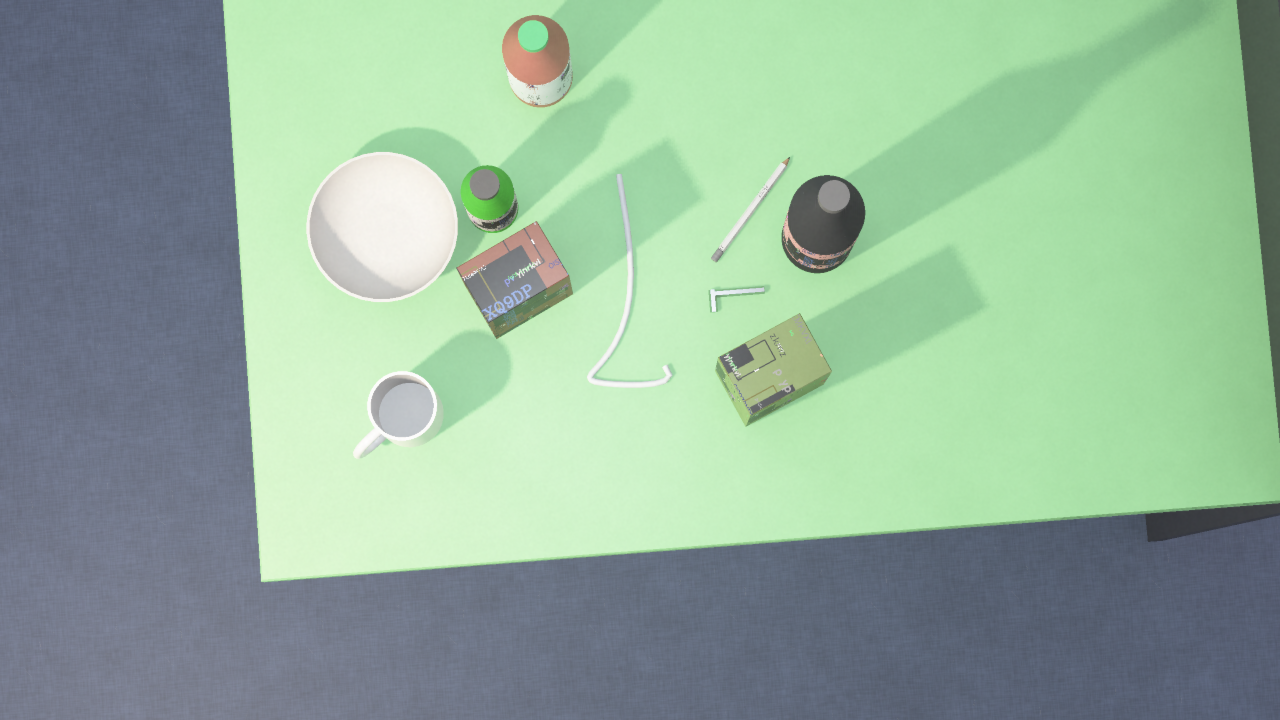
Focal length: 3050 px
How far from the camera would you say the pencil at 750,210 is in metres? Answer in JSON. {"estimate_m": 3.23}
Along the optical axis, what's the offset from the bowl at 382,227 to the spot at 789,549 in metres? Answer in JSON. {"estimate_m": 0.86}
Taking depth into account, what's the distance between the spot at 975,325 and the pencil at 750,210 in metres? Answer in JSON. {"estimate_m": 0.27}
Camera distance of the spot at 375,387 in metres? Answer in JSON. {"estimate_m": 3.11}
What distance separates the mug at 401,412 from the camera in metres? Answer in JSON. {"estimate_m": 3.21}
